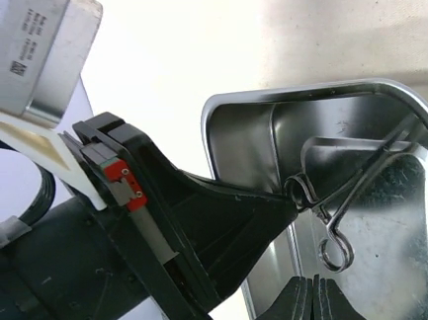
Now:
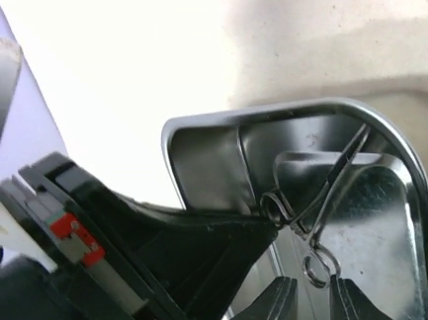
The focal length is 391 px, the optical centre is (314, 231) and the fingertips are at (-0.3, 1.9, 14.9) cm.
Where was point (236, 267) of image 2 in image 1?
[257, 240]
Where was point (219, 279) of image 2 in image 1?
[242, 249]
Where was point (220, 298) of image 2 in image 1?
[239, 267]
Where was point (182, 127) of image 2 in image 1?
[223, 104]
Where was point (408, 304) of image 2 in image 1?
[419, 288]
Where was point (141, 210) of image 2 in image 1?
[181, 171]
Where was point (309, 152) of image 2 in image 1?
[338, 138]
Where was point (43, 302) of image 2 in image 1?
[86, 242]
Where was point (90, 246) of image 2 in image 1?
[136, 192]
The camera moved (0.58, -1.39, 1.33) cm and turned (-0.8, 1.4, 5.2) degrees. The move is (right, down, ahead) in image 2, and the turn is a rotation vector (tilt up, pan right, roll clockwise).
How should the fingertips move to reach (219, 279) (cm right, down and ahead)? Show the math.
In image 1: (242, 249)
Lens distortion: small
With the camera's turn undone = (242, 249) rotated by (0.8, -1.4, -5.2) degrees = (234, 251)
Disparity in y = 251 - 279 = -28 px
Pixels from centre = 251 - 231 = 20 px
Depth = (focal length · move down - pixels from centre · move ahead) / disparity = (391 · (-1.39) - 20 · 1.33) / (-28) = (-543.49 - 26.6) / (-28) = -570.09 / (-28) = 20.4 cm
Right of the camera = (x - centre x) · depth / focal length = (219 - 314) · 20.4 / 391 = -5.0 cm
Down from the camera = (y - centre y) · depth / focal length = (279 - 231) · 20.4 / 391 = 2.5 cm
Offset = (right, down, depth) - fingertips = (-5.0, 2.5, 20.4) - (-0.3, 1.9, 14.9) = (-4.7, 0.6, 5.5) cm
Would closing now pinch that exact spot? no
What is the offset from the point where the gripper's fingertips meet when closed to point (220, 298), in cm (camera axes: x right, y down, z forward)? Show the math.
In image 1: (239, 267)
Lens distortion: small
With the camera's turn undone = (239, 267) rotated by (0.8, -1.4, -5.2) degrees = (233, 269)
Disparity in y = 269 - 298 = -29 px
Pixels from centre = 269 - 231 = 38 px
Depth = (focal length · move down - pixels from centre · move ahead) / disparity = (391 · (-1.39) - 38 · 1.33) / (-29) = (-543.49 - 50.54) / (-29) = -594.03 / (-29) = 20.5 cm
Right of the camera = (x - centre x) · depth / focal length = (220 - 314) · 20.5 / 391 = -4.9 cm
Down from the camera = (y - centre y) · depth / focal length = (298 - 231) · 20.5 / 391 = 3.5 cm
Offset = (right, down, depth) - fingertips = (-4.9, 3.5, 20.5) - (-0.3, 1.9, 14.9) = (-4.6, 1.6, 5.6) cm
Would closing now pinch that exact spot? no
